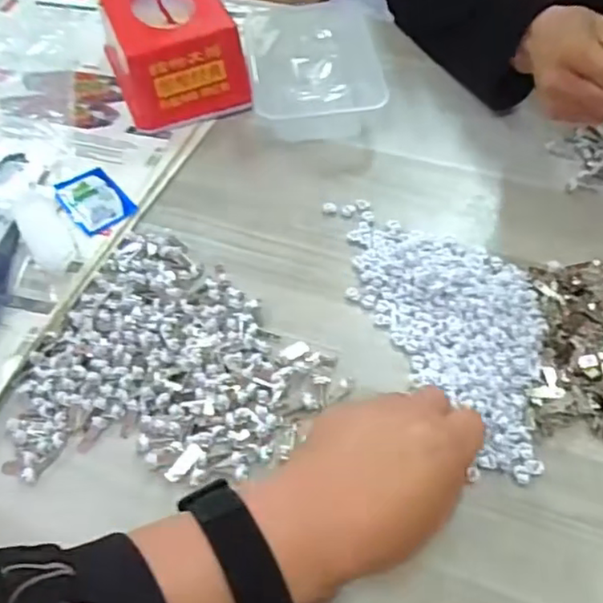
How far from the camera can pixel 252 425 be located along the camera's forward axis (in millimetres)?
373

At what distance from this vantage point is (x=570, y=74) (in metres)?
0.434

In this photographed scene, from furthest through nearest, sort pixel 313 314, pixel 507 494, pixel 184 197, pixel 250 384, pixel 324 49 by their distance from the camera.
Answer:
pixel 324 49
pixel 184 197
pixel 313 314
pixel 250 384
pixel 507 494

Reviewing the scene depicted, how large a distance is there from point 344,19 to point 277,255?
288mm

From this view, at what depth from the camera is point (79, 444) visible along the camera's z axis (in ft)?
1.223

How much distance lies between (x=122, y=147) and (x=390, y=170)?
229 millimetres

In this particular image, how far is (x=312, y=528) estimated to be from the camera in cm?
25.7

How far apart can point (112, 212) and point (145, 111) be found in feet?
0.348

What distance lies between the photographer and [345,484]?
273mm

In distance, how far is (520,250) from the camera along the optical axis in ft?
1.497

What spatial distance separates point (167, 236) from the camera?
0.469 meters

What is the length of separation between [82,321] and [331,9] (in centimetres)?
41.4

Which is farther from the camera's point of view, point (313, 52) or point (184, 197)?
point (313, 52)

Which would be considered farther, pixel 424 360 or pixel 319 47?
pixel 319 47

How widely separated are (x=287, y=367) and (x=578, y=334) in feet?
0.606

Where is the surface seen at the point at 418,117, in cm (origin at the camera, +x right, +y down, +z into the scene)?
(10.4, -16.4, 55.4)

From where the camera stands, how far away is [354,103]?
0.547 meters

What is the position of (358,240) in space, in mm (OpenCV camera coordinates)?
(43, -45, 465)

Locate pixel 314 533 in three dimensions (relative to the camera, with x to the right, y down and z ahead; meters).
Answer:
(0.005, 0.096, 0.256)

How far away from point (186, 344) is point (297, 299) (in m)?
0.084

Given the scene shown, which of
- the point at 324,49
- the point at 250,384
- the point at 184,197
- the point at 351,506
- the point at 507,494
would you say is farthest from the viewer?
the point at 324,49

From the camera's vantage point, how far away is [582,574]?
32.4 cm

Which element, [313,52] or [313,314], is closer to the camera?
[313,314]
